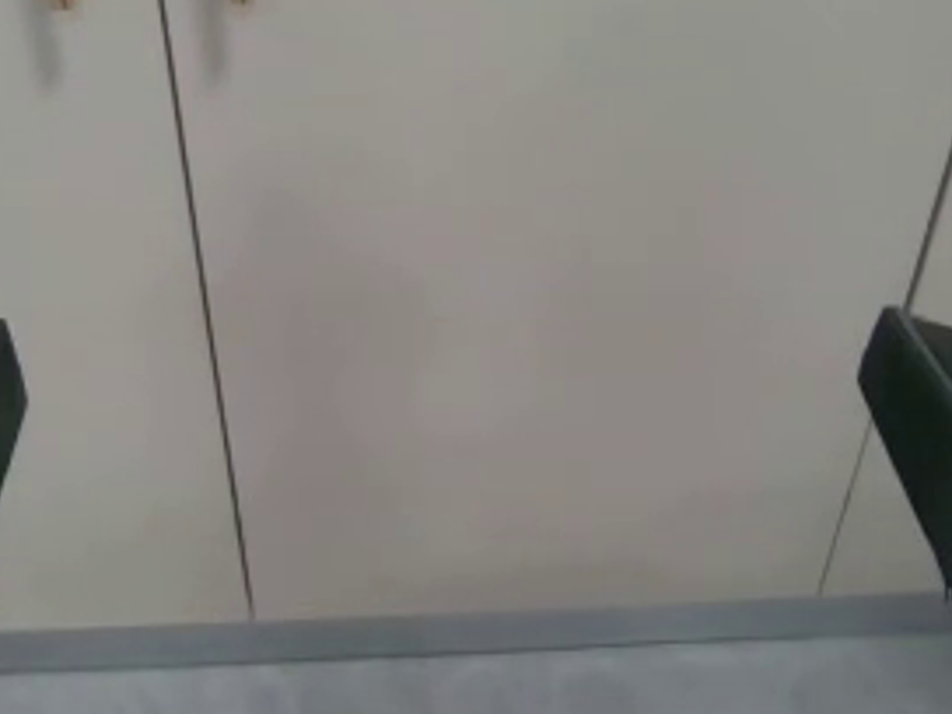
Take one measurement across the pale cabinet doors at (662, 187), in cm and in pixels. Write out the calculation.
True size: about 40.2 cm
Endpoints: (201, 187), (932, 187)
Size in the image = 932 - 201 = 731 px
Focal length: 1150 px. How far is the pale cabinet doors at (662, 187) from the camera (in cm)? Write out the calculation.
Depth = focal length * true size / size in the image = 1150 * 40.2 / 731 = 63.2 cm
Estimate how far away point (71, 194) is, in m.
0.617
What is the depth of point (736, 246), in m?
0.646
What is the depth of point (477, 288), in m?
0.660
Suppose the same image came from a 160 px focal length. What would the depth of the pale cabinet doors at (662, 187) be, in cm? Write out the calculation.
Depth = focal length * true size / size in the image = 160 * 40.2 / 731 = 8.8 cm
